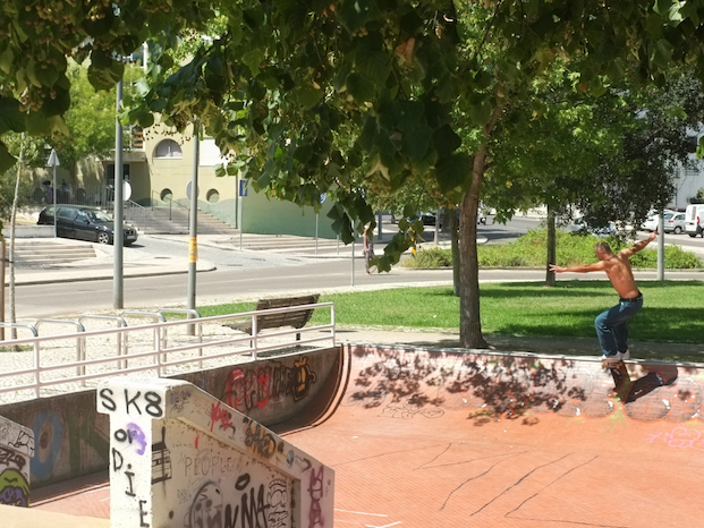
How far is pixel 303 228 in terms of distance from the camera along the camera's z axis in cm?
6194

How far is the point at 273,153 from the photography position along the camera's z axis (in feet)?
22.9

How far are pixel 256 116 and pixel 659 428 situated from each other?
8482 mm

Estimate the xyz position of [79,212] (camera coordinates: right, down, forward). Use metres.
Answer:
(-12.30, -2.33, 51.12)

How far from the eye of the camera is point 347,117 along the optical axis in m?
6.40

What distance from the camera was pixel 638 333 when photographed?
20.9 metres

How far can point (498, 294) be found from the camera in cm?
3036

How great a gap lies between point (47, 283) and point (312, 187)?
29001 millimetres

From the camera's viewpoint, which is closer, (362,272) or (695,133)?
(695,133)

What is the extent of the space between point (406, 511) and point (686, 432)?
447 centimetres

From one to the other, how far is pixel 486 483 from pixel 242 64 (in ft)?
22.3

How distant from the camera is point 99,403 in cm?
696

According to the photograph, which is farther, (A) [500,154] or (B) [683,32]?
(A) [500,154]

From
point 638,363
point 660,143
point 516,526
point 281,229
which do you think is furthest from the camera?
point 281,229

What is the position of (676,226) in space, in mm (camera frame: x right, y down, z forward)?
(19070, -2236, 66543)

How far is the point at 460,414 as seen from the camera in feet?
50.0

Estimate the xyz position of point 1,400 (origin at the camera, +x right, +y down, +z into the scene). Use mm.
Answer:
(-3785, 1475, 12252)

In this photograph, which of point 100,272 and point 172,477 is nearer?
point 172,477

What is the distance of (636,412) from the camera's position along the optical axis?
14.2 metres

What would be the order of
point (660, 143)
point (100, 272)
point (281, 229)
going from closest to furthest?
point (660, 143), point (100, 272), point (281, 229)

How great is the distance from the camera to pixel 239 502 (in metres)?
8.05

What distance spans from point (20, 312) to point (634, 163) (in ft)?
44.8

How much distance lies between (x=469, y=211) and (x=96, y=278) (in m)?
20.3
